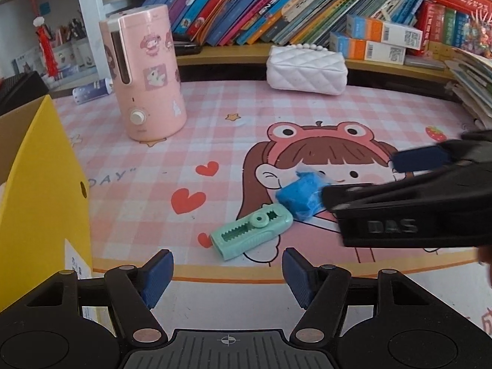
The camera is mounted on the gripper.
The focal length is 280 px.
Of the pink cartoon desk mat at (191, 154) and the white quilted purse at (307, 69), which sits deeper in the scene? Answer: the white quilted purse
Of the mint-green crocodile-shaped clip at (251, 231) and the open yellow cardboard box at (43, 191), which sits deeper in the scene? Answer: the mint-green crocodile-shaped clip
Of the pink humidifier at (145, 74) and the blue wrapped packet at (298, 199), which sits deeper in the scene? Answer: the pink humidifier
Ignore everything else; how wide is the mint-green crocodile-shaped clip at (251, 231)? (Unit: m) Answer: 0.025 m
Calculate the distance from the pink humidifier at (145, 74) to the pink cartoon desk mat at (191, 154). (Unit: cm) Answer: 10.4 cm
